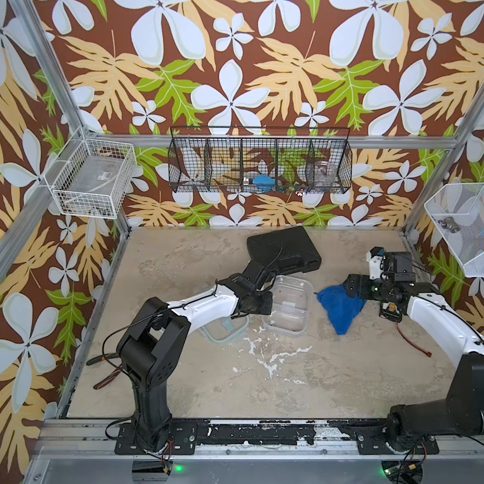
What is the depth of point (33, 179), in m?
0.741
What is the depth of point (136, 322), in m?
0.513
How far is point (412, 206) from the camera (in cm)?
118.4
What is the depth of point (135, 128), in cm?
93.2
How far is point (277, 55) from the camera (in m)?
0.773
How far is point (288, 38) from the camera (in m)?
0.740
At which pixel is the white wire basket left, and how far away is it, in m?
(92, 178), 0.866 m
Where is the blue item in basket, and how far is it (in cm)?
(265, 183), 95.8 cm
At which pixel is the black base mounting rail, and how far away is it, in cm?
(176, 436), 75.6 cm
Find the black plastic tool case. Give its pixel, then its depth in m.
(292, 250), 1.090 m
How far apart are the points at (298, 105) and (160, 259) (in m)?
0.715
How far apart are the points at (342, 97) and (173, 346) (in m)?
0.819
